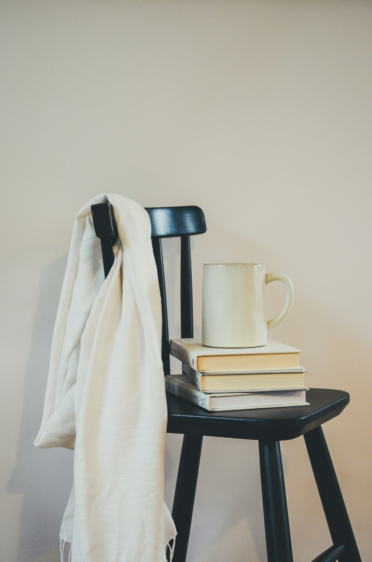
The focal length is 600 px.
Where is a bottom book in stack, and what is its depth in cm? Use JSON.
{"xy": [239, 389], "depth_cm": 78.4}
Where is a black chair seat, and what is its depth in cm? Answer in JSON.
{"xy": [256, 418], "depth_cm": 73.6}
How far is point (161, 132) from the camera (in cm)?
113.7
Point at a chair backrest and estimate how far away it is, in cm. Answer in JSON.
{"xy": [159, 231], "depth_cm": 99.3}
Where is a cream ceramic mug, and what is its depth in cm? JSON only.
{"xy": [239, 304], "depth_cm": 84.3}
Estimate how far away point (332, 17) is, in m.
1.182
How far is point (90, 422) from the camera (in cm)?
76.1
